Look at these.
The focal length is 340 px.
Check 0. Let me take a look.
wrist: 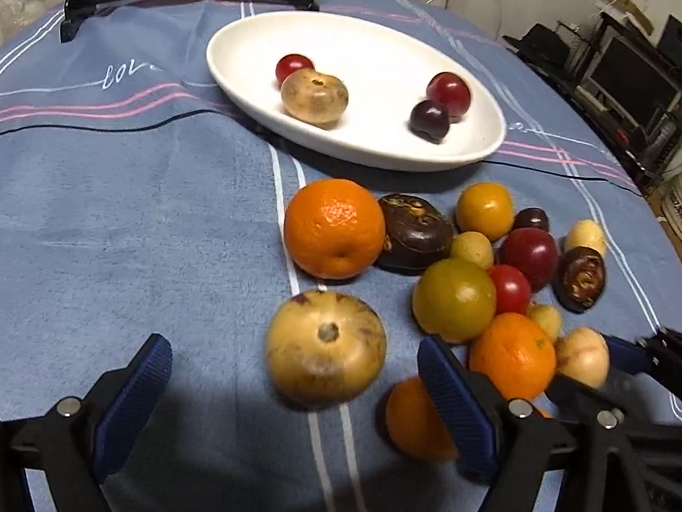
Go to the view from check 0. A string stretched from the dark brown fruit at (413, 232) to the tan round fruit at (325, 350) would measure 8.0 centimeters.
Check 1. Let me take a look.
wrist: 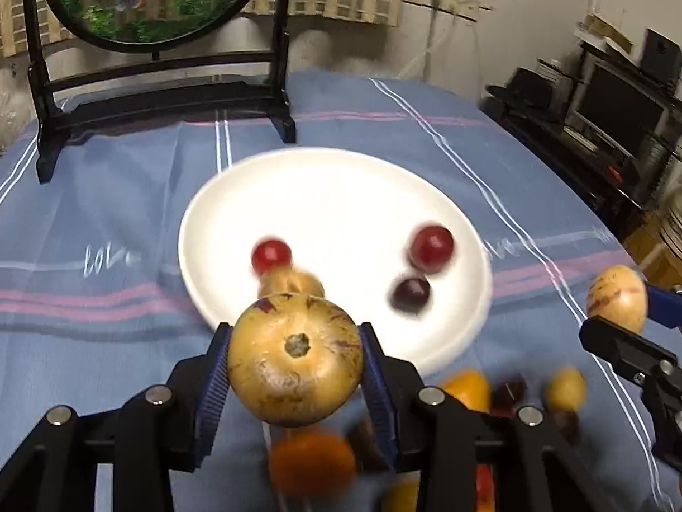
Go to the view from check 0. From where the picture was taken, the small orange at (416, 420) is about 10.2 centimeters away.
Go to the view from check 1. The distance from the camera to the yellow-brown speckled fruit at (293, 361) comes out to 9.5 centimeters.
